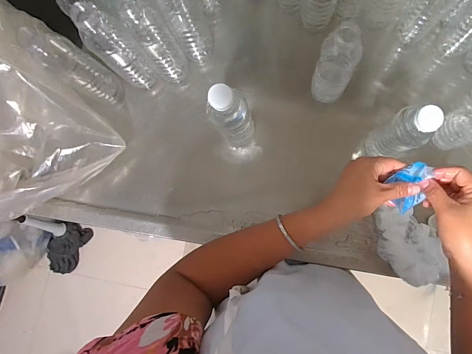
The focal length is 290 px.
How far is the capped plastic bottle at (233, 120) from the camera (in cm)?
44.1
